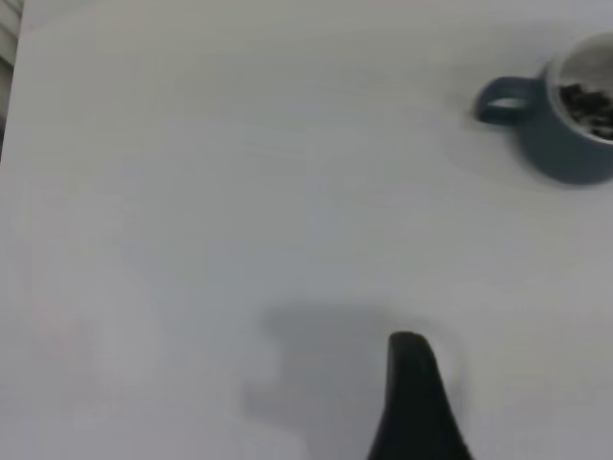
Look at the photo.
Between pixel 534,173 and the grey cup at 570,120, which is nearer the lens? The grey cup at 570,120.
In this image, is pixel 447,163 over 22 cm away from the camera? Yes.
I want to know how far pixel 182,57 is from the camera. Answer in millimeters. 525 mm.
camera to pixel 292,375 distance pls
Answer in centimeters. 45.4 cm.
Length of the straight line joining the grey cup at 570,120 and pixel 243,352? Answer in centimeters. 28.7 cm.
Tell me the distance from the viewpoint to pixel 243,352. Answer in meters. 0.462 m.
